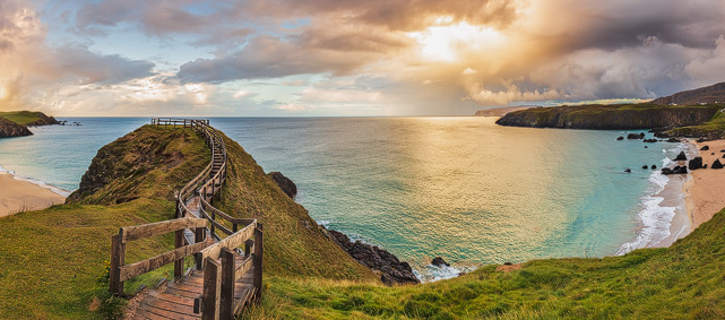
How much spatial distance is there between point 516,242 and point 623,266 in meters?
21.1

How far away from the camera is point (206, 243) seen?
10092 millimetres

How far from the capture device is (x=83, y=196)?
3108 cm

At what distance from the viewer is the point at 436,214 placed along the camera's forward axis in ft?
146

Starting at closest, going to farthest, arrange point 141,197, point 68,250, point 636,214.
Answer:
point 68,250 → point 141,197 → point 636,214

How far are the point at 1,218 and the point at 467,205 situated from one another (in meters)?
43.2

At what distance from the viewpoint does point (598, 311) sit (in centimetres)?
1146

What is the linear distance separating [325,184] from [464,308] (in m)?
46.1

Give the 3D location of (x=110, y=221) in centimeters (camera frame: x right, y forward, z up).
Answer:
(-1037, 1526, -252)

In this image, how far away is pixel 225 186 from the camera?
26.5 m

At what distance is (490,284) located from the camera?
51.6ft

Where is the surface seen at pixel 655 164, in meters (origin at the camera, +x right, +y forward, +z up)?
(52.53, 81.83, -0.39)

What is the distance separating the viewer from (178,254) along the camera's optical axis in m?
8.67

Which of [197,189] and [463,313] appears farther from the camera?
[197,189]

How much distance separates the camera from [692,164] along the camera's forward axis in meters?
74.3

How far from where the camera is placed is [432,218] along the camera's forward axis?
42.8 metres

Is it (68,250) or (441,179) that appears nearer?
(68,250)

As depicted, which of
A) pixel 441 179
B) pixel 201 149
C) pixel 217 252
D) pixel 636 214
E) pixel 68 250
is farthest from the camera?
pixel 441 179

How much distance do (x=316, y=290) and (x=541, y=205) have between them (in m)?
41.0

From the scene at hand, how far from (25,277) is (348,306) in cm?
872

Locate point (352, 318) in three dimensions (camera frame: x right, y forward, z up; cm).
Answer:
(-37, 1043, -395)

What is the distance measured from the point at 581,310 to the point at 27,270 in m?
14.6
